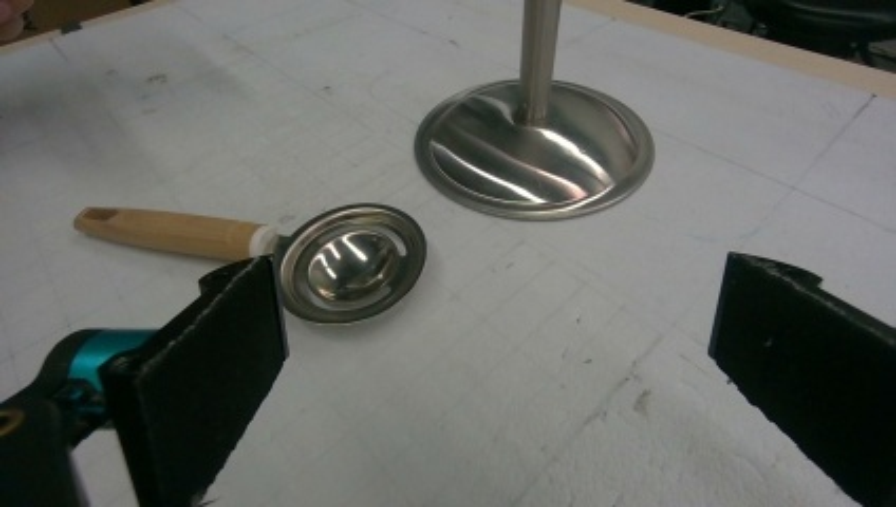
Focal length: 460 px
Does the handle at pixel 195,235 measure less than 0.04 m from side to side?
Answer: yes
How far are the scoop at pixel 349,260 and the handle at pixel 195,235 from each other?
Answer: 0.080 m
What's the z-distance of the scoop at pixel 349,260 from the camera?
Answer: 0.226 m
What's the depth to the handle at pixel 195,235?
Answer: 0.230 m
